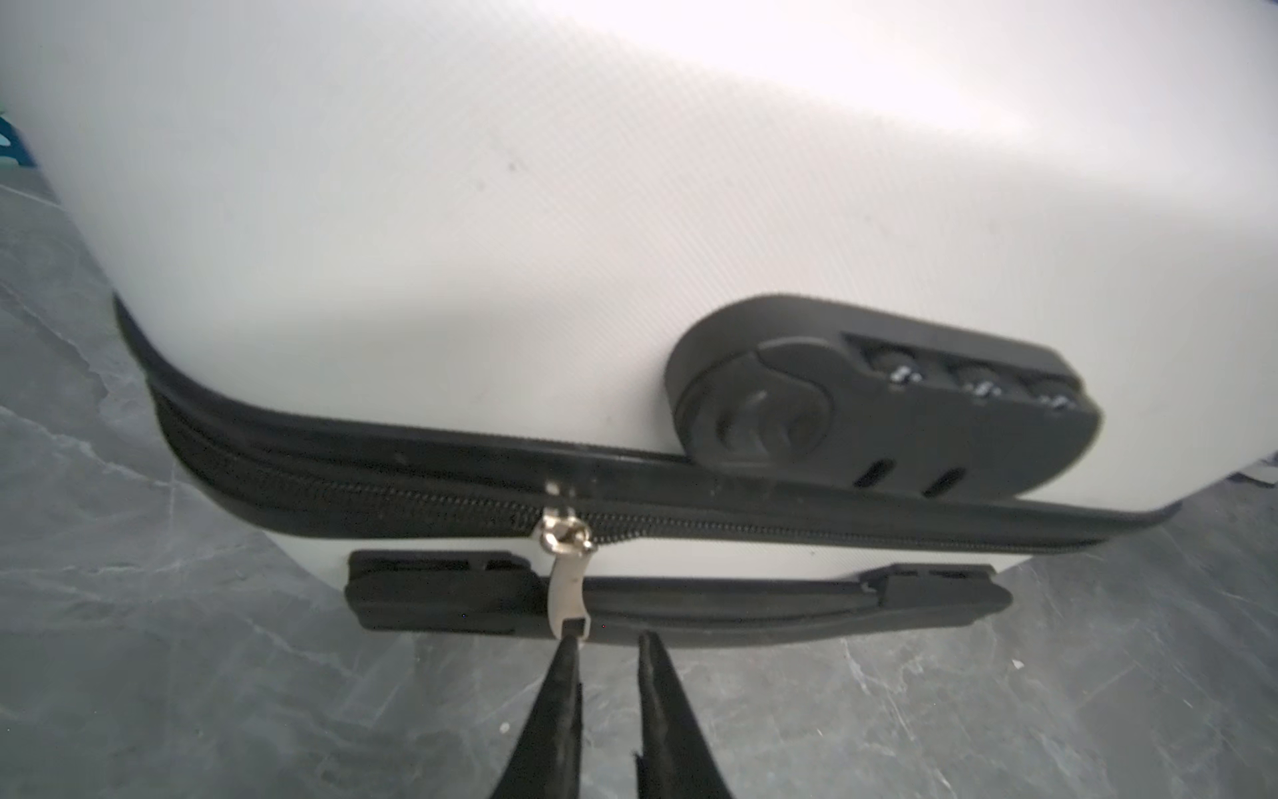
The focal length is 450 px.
### In the real world, how long is the black combination lock at (x=886, y=408) (centimeters)?
8.2 centimetres or so.

### Tell me the width of the black combination lock at (x=886, y=408) in the real world. I need it in centimeters.
My estimate is 3.3 centimetres.

### Straight-line distance, the black combination lock at (x=886, y=408) to the black side handle at (x=691, y=601) (centimeters)?
It's about 8.8 centimetres.

### How far back from the lens is the black combination lock at (x=886, y=408) (centimeters)?
The black combination lock at (x=886, y=408) sits about 7.6 centimetres away.

